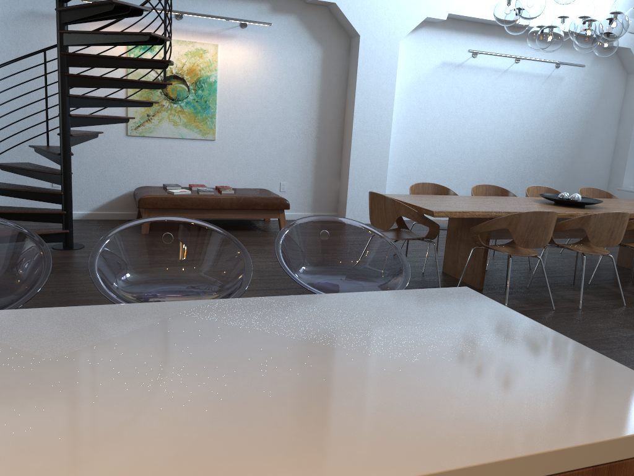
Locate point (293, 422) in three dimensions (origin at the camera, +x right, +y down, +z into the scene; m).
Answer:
(-0.04, 0.33, 1.00)

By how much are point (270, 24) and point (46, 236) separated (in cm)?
369

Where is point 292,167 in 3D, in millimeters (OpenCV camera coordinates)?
(-342, -982, 7676)

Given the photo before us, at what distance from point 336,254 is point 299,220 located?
21 cm

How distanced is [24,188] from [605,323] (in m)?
5.40

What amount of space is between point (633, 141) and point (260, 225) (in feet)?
21.9

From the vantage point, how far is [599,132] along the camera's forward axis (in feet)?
31.1

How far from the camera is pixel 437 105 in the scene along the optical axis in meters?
8.26

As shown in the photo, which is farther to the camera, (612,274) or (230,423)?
(612,274)

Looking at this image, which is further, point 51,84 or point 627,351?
point 51,84

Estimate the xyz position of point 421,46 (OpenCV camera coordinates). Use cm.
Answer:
(151, -278, 796)

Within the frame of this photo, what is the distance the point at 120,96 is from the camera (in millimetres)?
6710

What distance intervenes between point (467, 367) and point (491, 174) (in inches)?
319

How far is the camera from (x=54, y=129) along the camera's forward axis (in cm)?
654

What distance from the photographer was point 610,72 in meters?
9.27

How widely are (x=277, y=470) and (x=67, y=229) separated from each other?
203 inches

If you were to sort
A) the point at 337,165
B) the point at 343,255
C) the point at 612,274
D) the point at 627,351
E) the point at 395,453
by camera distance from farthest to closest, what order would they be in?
the point at 337,165 > the point at 612,274 > the point at 627,351 > the point at 343,255 > the point at 395,453

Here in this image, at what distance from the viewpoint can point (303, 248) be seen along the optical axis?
2212 mm

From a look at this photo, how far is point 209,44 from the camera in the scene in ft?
22.7

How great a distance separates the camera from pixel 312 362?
1248 mm

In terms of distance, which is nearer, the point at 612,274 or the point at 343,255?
the point at 343,255

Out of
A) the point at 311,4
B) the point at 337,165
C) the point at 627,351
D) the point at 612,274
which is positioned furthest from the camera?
the point at 337,165

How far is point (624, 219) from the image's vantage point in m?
4.62
